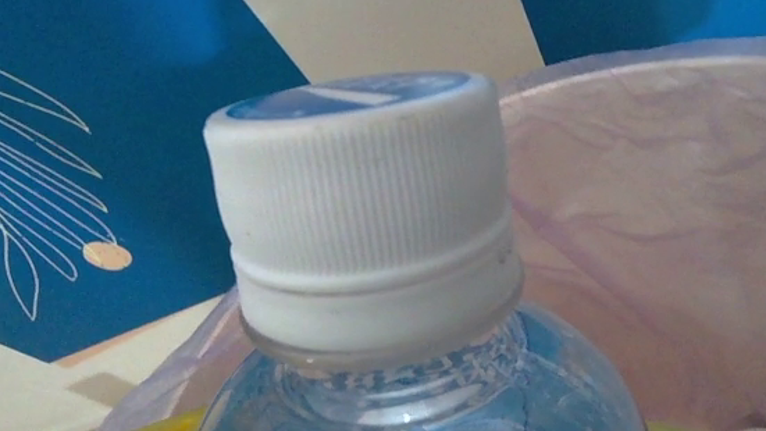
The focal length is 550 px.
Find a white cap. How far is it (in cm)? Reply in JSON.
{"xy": [362, 195], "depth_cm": 5.8}
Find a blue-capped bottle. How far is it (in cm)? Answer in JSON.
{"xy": [414, 424], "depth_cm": 6.1}
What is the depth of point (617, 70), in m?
0.162
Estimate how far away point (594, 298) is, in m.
0.252
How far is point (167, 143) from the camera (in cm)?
33.8
